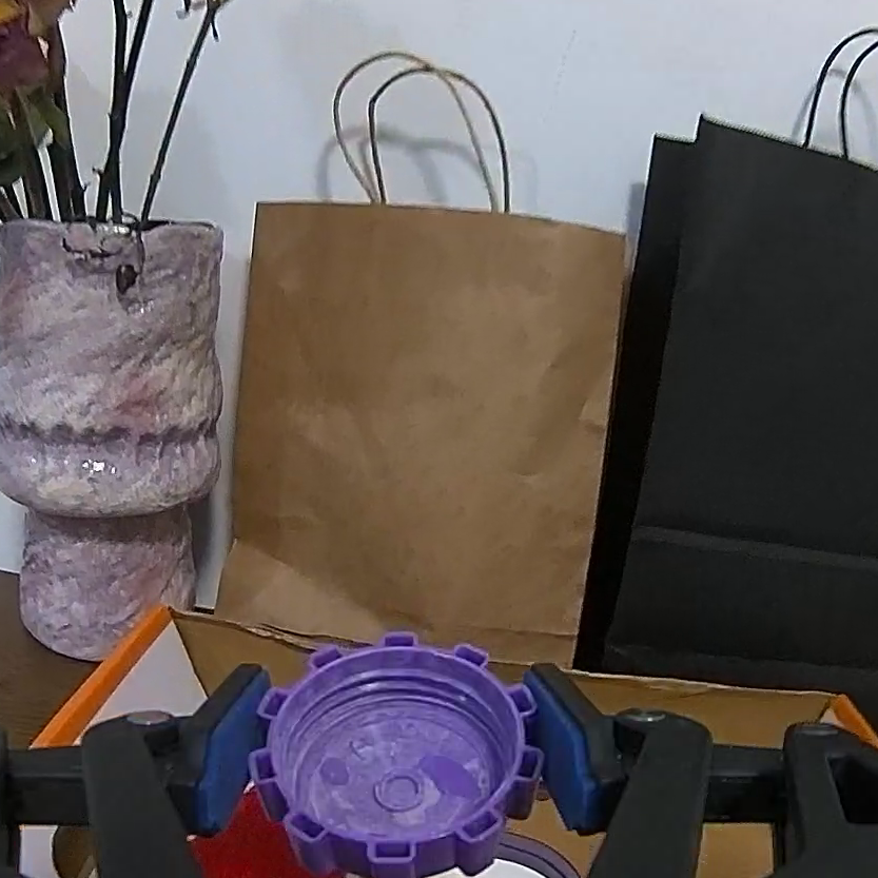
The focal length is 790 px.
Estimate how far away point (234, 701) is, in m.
0.126
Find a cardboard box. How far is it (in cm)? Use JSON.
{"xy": [178, 658], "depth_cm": 34.3}
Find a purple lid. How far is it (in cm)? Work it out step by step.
Position in the image: (394, 762)
Endpoints: (265, 739), (534, 792)
Size in pixels = √((534 - 265)² + (792 - 739)²) = 274 px
Physical size ≈ 4.5 cm
Depth = focal length · physical size / size in pixels = 790 · 4.5 / 274 = 13.0 cm
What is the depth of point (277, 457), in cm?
43.6
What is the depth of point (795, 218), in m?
0.327
